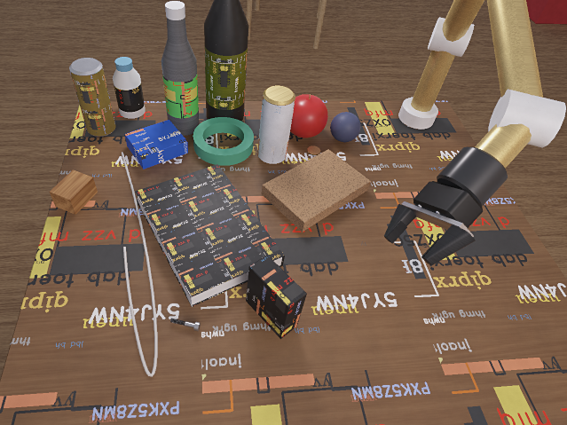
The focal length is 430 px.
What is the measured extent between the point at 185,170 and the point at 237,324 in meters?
0.306

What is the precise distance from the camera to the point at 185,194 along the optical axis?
2.196ft

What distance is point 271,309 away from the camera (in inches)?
21.05

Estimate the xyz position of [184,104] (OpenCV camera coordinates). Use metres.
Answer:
(-0.178, -0.193, 0.753)

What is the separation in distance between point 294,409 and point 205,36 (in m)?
0.590

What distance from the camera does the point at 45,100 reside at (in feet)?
5.980

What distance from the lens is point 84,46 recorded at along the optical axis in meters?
2.149

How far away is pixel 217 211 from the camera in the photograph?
2.147ft

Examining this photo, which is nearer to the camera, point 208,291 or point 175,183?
point 208,291

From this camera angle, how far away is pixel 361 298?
61.4 cm

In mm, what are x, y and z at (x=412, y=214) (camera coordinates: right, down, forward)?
(164, 2, 560)

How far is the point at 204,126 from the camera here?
31.15 inches

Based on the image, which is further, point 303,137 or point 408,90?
point 408,90

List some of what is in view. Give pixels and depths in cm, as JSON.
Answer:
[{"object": "can", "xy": [275, 123], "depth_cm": 70.6}, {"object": "block", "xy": [74, 192], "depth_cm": 63.6}, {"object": "box", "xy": [315, 189], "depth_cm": 71.4}, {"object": "book", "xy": [206, 232], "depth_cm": 62.6}]

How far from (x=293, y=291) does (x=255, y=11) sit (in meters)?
2.492

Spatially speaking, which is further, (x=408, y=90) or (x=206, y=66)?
(x=408, y=90)

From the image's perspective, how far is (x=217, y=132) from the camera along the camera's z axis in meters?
0.819

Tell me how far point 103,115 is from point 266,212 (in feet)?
1.130
